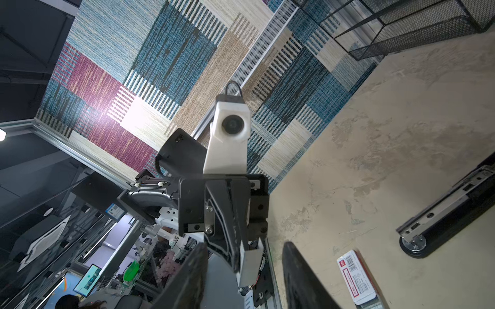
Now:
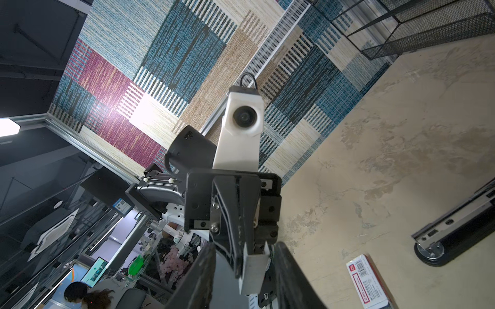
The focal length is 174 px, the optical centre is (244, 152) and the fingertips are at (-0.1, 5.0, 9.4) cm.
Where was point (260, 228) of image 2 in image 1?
[251, 225]
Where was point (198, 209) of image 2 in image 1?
[191, 213]
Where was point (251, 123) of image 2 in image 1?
[239, 130]
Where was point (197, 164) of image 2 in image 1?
[188, 169]
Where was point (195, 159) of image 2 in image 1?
[185, 162]
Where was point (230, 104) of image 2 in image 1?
[218, 113]
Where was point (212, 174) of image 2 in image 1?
[204, 180]
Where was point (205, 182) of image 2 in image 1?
[198, 188]
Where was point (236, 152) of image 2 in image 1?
[225, 157]
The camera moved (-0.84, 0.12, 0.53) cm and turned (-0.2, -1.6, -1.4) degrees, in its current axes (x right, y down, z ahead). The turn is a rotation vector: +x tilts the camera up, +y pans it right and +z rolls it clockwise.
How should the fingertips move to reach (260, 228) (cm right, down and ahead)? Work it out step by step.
Match in image 1: (251, 225)
Lens distortion: small
Without the rotation = (251, 225) rotated by (0.2, 1.6, 1.4) degrees = (254, 225)
Parallax in x = 254 - 260 = -6 px, too small to triangulate
Depth by eye ≈ 18.0 cm
Right of the camera ≈ 1.6 cm
Down from the camera ≈ 7.3 cm
From the fingertips = (right, down, depth) - fingertips = (1.6, 7.3, 18.0) - (-0.1, 5.0, 9.4) = (1.7, 2.3, 8.6) cm
Would closing now pinch that exact spot? no
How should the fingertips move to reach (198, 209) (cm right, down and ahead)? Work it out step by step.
Match in image 1: (191, 213)
Lens distortion: small
Without the rotation = (191, 213) rotated by (0.2, 1.6, 1.4) degrees = (195, 211)
Parallax in x = 195 - 198 = -3 px, too small to triangulate
Depth by eye ≈ 18.3 cm
Right of the camera ≈ -4.9 cm
Down from the camera ≈ 5.6 cm
From the fingertips = (right, down, depth) - fingertips = (-4.9, 5.6, 18.3) - (-0.1, 5.0, 9.4) = (-4.8, 0.6, 8.9) cm
Would closing now pinch that exact spot? no
